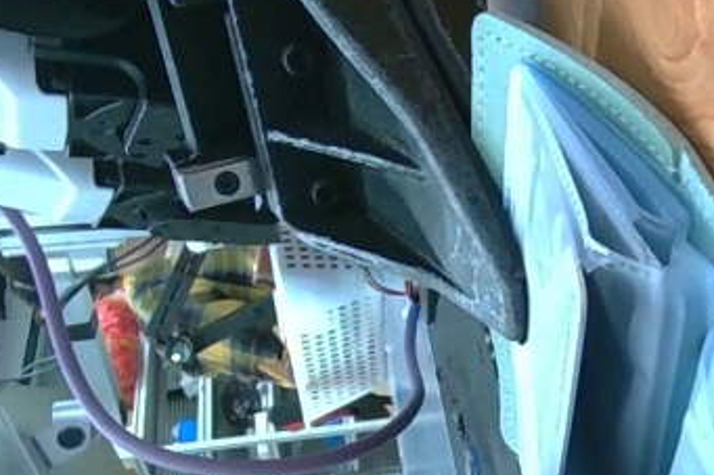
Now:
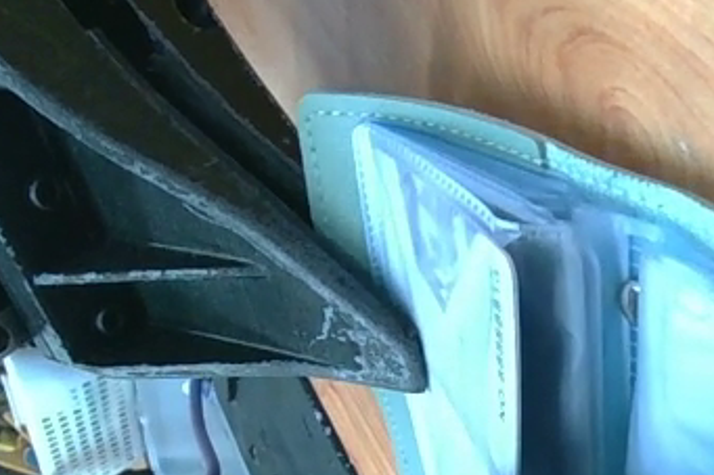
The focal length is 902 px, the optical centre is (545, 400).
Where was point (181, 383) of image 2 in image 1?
[404, 307]
